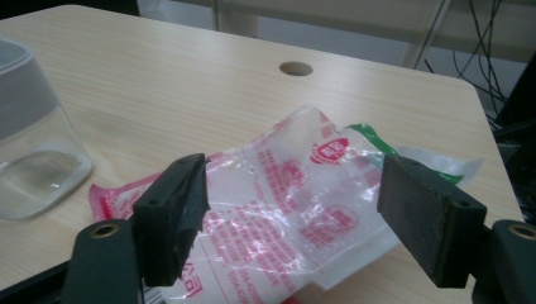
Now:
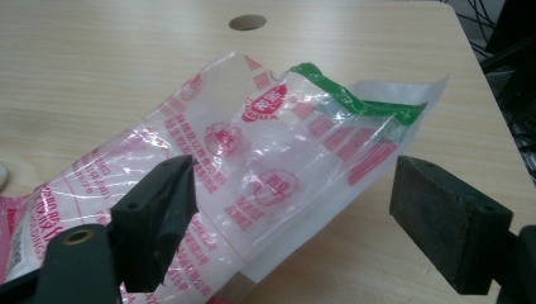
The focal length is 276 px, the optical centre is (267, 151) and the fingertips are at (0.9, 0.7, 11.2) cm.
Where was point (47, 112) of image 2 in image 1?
[121, 117]
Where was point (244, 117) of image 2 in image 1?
[312, 158]
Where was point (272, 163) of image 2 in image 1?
[336, 200]
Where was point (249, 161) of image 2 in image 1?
[317, 195]
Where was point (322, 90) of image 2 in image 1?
[377, 148]
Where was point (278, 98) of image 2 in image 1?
[341, 148]
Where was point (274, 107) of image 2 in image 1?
[338, 155]
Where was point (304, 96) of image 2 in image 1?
[362, 151]
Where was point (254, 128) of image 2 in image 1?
[321, 169]
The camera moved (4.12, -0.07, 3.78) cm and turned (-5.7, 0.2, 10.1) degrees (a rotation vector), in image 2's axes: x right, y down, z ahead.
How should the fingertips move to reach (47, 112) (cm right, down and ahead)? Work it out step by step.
In image 1: (121, 117)
Lens distortion: small
With the camera's turn undone = (121, 117) rotated by (5.7, -0.2, -10.1) degrees = (112, 116)
Parallax in x = 112 − 47 = 65 px
Pixels from centre = 112 − 267 = -155 px
Depth = (focal length × move right − pixels from centre × move ahead) ÷ parallax = (276 × 4.12 − (-155) × 3.78) ÷ 65 = (1137.12 − (-585.9)) ÷ 65 = 1723.02 ÷ 65 = 26.5 cm
Right of the camera ≈ -21.4 cm
Down from the camera ≈ -3.9 cm
From the fingertips = (right, down, depth) − fingertips = (-21.4, -3.9, 26.5) − (0.9, 0.7, 11.2) = (-22.3, -4.6, 15.3) cm
Between the fingers? no
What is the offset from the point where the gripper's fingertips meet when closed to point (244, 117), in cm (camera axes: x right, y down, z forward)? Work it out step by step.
In image 1: (312, 158)
Lens distortion: small
With the camera's turn undone = (312, 158) rotated by (5.7, -0.2, -10.1) degrees = (309, 123)
Parallax in x = 309 − 244 = 65 px
Pixels from centre = 309 − 267 = 42 px
Depth = (focal length × move right − pixels from centre × move ahead) ÷ parallax = (276 × 4.12 − 42 × 3.78) ÷ 65 = (1137.12 − 158.76) ÷ 65 = 978.36 ÷ 65 = 15.1 cm
Right of the camera = (x − centre x) × depth ÷ focal length = (244 − 267) × 15.1 ÷ 276 = -1.3 cm
Down from the camera = (y − centre y) × depth ÷ focal length = (117 − 151) × 15.1 ÷ 276 = -1.9 cm
From the fingertips = (right, down, depth) − fingertips = (-1.3, -1.9, 15.1) − (0.9, 0.7, 11.2) = (-2.2, -2.6, 3.9) cm
Between the fingers? no
